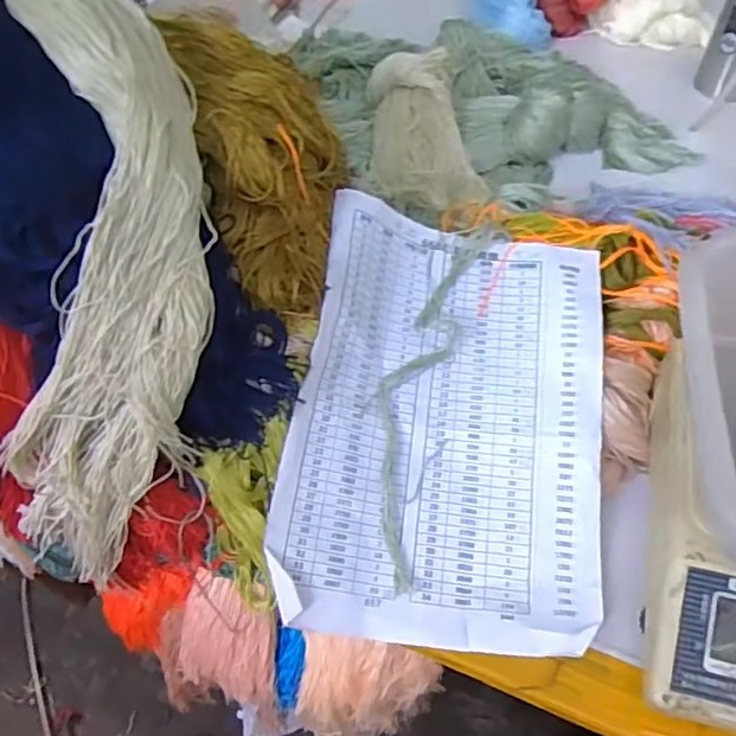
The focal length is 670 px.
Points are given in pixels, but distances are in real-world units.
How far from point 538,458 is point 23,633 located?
2.950 ft

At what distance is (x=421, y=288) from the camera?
1.617 ft

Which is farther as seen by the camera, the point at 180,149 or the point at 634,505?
the point at 634,505

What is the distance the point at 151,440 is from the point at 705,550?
0.309m

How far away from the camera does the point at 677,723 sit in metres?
0.358

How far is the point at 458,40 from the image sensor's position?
835 mm

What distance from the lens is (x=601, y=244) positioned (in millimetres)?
511

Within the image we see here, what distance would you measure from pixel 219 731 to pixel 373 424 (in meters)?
0.710

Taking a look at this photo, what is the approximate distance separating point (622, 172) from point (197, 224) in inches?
18.40

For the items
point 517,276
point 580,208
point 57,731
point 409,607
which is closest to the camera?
point 409,607

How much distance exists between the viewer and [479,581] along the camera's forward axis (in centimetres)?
40.6

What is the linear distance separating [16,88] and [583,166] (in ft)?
1.703

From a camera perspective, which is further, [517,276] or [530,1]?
[530,1]

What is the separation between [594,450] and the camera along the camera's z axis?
0.437 metres

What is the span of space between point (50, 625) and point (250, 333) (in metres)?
0.831

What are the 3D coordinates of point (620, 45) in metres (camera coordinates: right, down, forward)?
(0.300, -0.379, 0.839)

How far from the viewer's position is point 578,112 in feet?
2.245

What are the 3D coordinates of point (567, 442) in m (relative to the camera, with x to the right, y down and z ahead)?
(0.131, 0.050, 0.441)

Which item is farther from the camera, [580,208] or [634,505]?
[580,208]

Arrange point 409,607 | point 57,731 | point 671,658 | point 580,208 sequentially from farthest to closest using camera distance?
point 57,731, point 580,208, point 409,607, point 671,658

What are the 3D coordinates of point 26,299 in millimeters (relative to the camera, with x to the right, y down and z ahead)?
(-186, -36, 367)

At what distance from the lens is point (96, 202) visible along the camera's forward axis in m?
0.356

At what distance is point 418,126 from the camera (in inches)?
25.49
